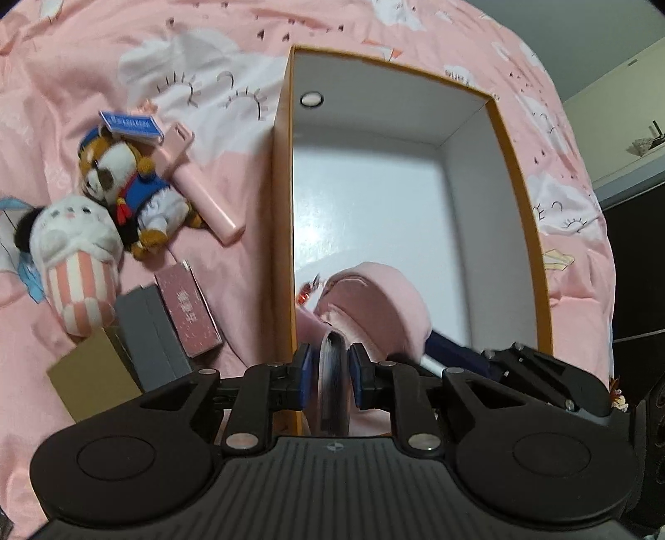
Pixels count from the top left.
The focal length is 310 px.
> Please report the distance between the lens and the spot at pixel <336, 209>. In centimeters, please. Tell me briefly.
Estimated at 30.7 cm.
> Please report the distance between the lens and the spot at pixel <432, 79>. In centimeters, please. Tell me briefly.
Estimated at 23.8 cm.
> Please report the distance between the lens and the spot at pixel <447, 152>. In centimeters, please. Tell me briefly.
Estimated at 34.5 cm.
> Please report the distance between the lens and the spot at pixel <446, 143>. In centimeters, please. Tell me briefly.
Estimated at 34.4 cm.
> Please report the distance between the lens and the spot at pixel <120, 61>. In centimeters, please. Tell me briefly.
Estimated at 19.8 cm.
